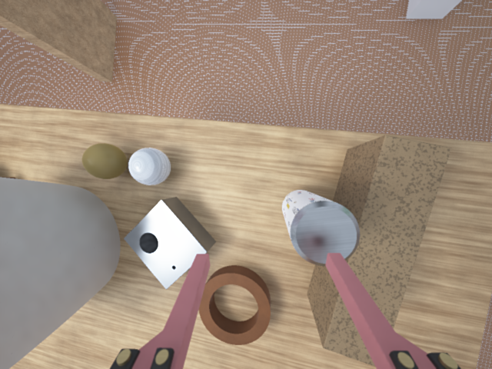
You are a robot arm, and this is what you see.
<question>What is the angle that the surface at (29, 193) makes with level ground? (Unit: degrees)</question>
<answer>83</answer>
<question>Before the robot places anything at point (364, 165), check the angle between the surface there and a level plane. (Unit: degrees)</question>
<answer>90</answer>
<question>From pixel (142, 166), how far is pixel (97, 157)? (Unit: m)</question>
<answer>0.075</answer>
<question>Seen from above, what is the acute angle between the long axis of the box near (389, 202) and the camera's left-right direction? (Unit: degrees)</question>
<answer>76</answer>
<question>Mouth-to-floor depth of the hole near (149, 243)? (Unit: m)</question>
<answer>0.030</answer>
